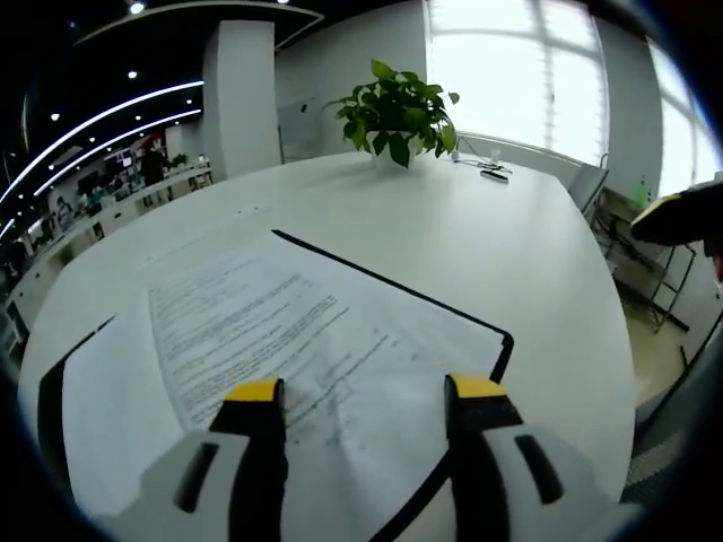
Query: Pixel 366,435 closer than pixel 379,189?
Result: Yep
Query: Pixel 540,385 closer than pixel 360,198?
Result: Yep
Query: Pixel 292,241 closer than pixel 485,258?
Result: Nope
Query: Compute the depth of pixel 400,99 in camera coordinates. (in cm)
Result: Around 54.8 centimeters
